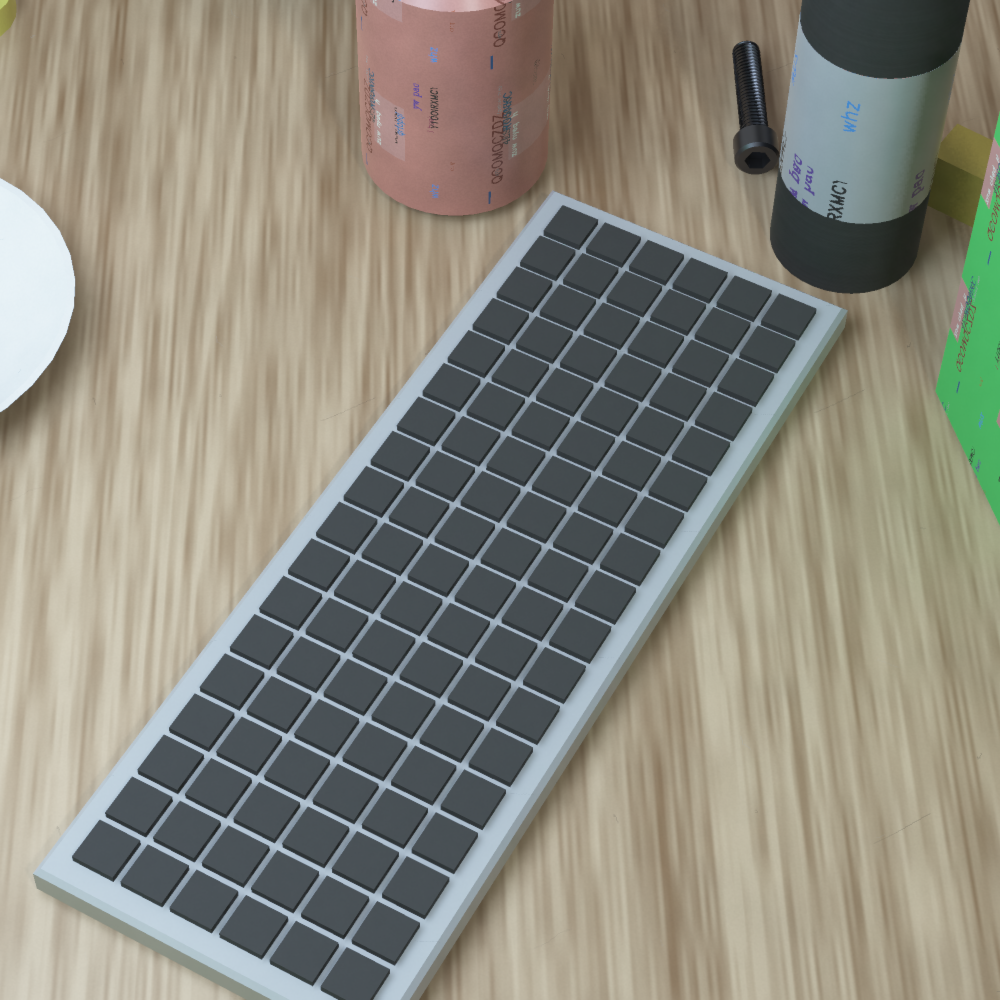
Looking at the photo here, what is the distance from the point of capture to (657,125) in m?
1.072

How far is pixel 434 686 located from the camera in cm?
88.0

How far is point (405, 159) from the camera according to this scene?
1.013 m

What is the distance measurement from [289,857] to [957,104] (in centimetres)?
45.7

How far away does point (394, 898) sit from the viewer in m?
0.830

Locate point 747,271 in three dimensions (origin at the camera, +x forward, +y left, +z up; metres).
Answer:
(1.004, -0.097, 0.089)

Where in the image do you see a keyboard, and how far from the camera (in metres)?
[446,619], 0.897 metres

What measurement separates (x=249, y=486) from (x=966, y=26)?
0.390 metres

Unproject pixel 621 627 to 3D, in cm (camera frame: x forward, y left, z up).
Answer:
(90.0, -4.3, -4.5)

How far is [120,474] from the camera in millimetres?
956

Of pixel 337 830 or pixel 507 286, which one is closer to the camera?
pixel 337 830

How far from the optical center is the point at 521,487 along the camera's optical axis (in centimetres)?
93.7

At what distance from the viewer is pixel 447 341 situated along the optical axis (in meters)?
0.979

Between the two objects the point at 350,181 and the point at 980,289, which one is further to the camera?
the point at 350,181

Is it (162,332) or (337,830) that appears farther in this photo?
(162,332)

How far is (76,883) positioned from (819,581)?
28.7 cm

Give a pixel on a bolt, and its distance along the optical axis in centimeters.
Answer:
[752, 114], 105.6 centimeters

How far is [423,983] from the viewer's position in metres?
0.821

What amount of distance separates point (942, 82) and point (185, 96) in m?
0.326
